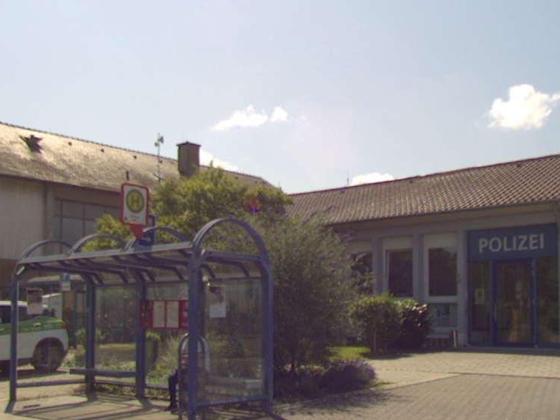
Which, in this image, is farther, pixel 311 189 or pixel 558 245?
pixel 311 189

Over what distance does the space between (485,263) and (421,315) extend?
658cm

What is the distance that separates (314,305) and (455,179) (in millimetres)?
15194

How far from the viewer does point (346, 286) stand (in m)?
13.5

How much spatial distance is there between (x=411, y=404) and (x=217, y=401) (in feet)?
9.79

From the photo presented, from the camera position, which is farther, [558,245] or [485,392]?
[558,245]

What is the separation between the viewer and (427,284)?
24102 mm

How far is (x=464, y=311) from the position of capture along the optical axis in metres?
22.7

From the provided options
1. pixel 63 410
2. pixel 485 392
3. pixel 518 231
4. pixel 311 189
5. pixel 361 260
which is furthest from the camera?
pixel 311 189

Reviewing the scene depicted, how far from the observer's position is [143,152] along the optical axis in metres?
47.5

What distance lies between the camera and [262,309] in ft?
42.1

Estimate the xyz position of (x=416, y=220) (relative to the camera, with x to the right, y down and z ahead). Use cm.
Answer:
(437, 35, 2421)

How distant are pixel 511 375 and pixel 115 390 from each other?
7.45 meters

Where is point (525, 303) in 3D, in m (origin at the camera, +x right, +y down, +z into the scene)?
(8.21, 3.09, 25.18)

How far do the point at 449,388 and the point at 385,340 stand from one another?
25.8ft

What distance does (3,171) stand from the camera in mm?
33002

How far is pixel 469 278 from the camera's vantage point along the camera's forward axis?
23073mm

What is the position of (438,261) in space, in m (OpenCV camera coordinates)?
(5.92, 1.89, 28.22)

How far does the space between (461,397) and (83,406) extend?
5.77m

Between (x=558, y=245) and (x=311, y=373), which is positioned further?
(x=558, y=245)

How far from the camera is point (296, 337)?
44.1ft

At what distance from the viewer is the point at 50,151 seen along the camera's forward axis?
3927 cm

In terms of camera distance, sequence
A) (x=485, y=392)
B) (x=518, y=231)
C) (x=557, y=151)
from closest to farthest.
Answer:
1. (x=485, y=392)
2. (x=518, y=231)
3. (x=557, y=151)
